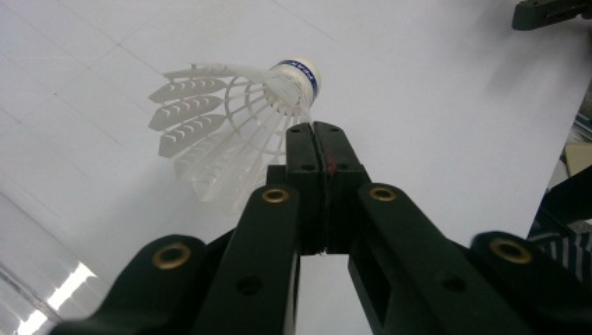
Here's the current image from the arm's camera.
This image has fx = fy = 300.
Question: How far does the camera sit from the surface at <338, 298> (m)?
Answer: roughly 0.196 m

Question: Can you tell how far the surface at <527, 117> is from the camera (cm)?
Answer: roughly 26.1 cm

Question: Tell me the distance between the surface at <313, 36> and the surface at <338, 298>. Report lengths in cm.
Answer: roughly 21.1 cm

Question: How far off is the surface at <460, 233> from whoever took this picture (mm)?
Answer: roughly 220 mm

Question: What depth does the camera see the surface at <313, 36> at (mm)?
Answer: roughly 264 mm

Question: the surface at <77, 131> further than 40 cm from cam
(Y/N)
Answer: N

